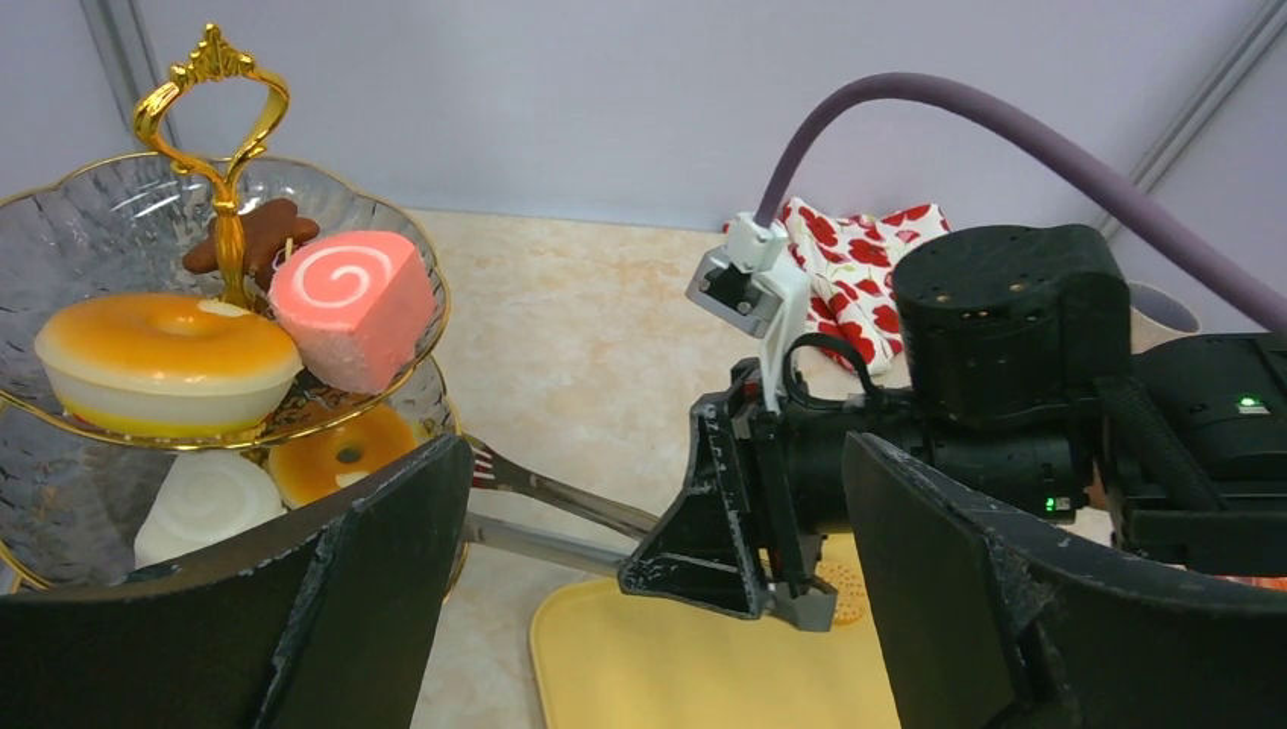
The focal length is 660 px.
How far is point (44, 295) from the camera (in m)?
0.24
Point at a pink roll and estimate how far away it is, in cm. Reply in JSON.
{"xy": [354, 309], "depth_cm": 23.0}
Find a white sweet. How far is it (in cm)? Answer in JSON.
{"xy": [205, 506], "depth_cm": 27.6}
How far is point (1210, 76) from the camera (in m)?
0.81
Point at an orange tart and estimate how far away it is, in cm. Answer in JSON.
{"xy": [167, 360], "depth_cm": 19.4}
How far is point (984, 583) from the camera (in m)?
0.09
